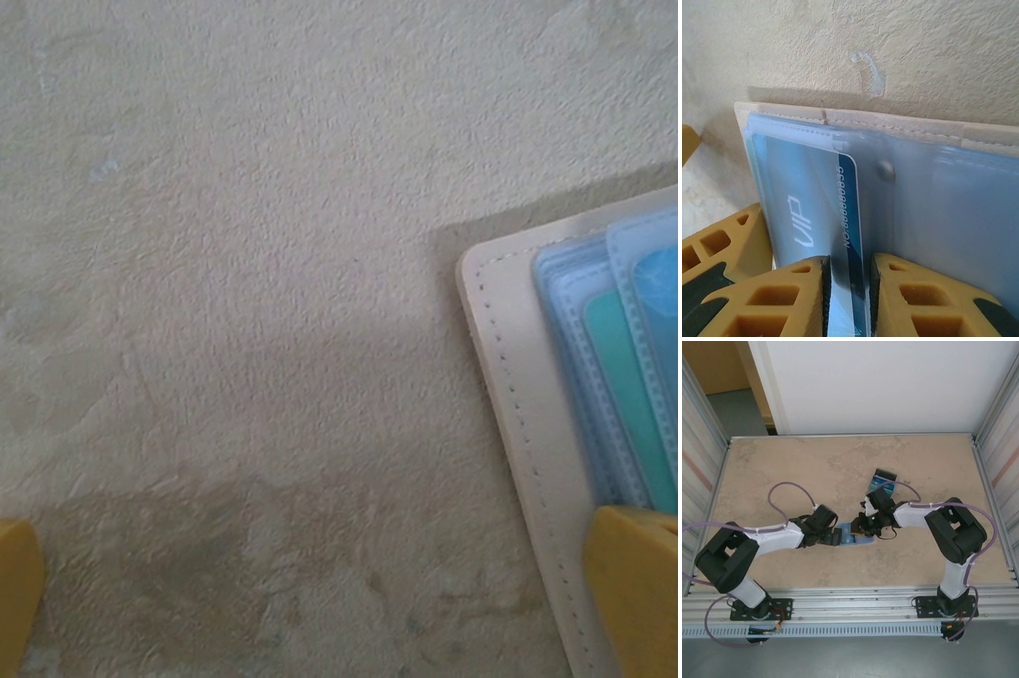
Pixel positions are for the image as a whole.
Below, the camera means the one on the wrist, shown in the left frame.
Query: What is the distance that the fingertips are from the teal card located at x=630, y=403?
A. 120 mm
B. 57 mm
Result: B. 57 mm
